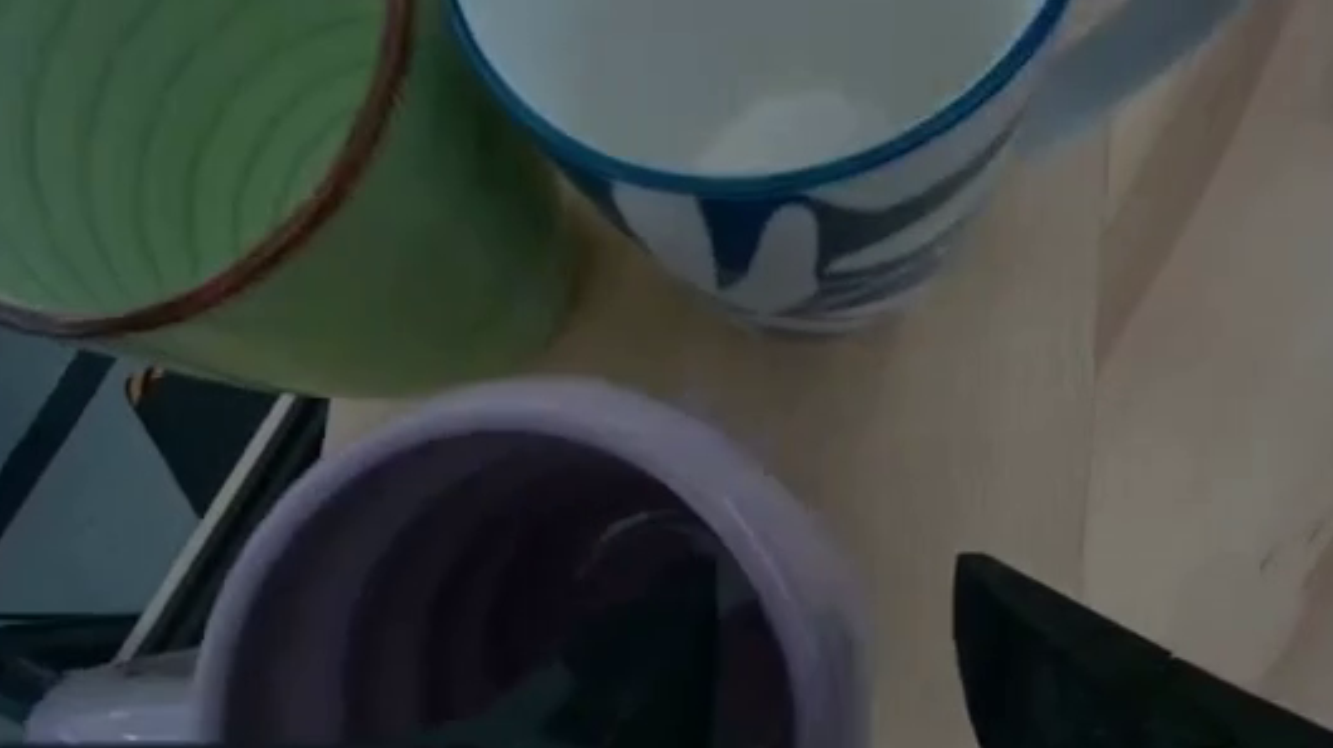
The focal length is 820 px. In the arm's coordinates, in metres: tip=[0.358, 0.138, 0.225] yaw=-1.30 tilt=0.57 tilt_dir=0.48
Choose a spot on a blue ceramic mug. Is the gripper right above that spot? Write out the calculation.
Blue ceramic mug: at (782, 132)
Going straight down, the gripper lands at: (868, 613)
Error right in the image ≈ -0.017 m
Error up in the image ≈ 0.116 m
Image right, in the arm's axes = (cos(yaw), sin(yaw)) = (cos(-1.30), sin(-1.30)) = (0.267, -0.964)
Image up, in the arm's axes = (-sin(yaw), cos(yaw)) = (0.964, 0.267)
Move = error right * image right + error up * image up = -0.017 * (0.267, -0.964) + 0.116 * (0.964, 0.267) = (0.107, 0.047) m
New position = tip + move = (0.358, 0.138) + (0.107, 0.047) = (0.465, 0.185) m
Distance to move = sqrt(0.107^2 + 0.047^2) = 0.117 m
Lined up (within 0.02 m)? 0.117 >= 0.02, so no
